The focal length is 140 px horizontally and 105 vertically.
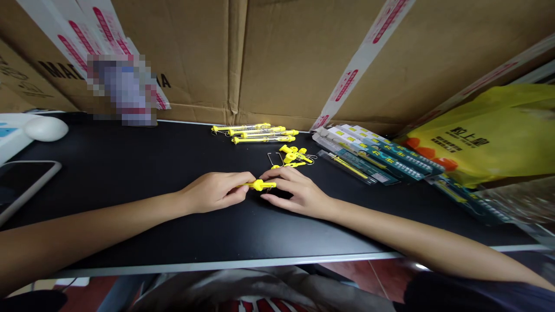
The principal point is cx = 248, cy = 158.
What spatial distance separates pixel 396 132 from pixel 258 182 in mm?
561

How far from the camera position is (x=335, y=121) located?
41.7 cm

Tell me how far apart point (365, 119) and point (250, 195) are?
1.485 ft

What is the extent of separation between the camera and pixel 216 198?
0.195 meters

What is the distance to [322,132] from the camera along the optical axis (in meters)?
0.382

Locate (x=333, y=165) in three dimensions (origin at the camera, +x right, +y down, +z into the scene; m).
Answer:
(0.204, 0.021, 0.341)

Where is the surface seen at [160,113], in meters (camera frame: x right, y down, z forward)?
(-0.238, -0.163, 0.378)

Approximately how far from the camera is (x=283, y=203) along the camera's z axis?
0.223 m

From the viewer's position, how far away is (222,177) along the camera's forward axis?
0.200 m

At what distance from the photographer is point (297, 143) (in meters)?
0.428

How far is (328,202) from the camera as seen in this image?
0.732 ft

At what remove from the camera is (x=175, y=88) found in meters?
0.318

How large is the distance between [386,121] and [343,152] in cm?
22.3

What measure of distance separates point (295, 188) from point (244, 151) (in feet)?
0.582

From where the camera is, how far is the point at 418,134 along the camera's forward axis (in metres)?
0.386

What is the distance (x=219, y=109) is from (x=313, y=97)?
0.784ft

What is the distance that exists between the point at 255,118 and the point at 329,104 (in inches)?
7.68

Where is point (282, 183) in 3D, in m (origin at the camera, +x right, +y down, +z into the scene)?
(0.052, 0.049, 0.218)

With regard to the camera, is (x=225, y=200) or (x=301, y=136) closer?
(x=225, y=200)

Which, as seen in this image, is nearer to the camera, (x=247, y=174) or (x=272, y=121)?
(x=247, y=174)
